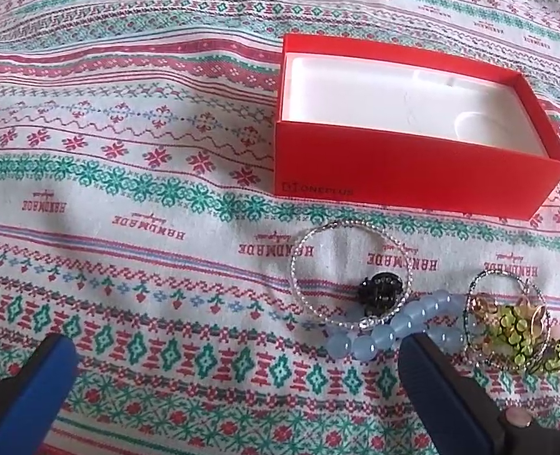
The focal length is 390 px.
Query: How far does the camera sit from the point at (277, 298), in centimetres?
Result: about 19.1 centimetres
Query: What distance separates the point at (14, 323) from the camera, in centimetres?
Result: about 16.0 centimetres
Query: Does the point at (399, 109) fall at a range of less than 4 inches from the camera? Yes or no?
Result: no
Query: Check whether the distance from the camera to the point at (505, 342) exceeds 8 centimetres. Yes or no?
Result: yes
